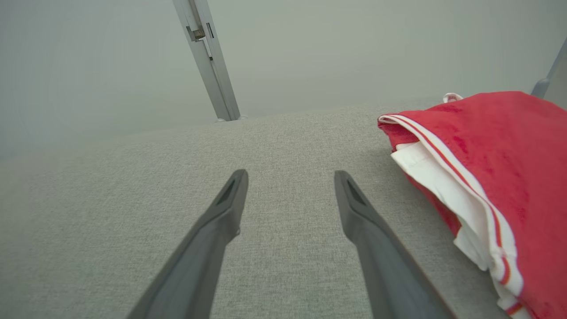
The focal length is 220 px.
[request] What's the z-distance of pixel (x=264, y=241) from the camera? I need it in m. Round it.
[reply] 0.18
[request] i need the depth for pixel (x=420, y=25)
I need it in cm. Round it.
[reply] 53
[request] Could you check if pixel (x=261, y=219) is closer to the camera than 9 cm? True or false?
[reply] False.
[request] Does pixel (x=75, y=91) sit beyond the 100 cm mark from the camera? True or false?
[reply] False.
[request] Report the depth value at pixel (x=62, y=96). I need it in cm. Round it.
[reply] 63
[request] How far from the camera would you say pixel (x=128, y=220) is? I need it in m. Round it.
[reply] 0.23
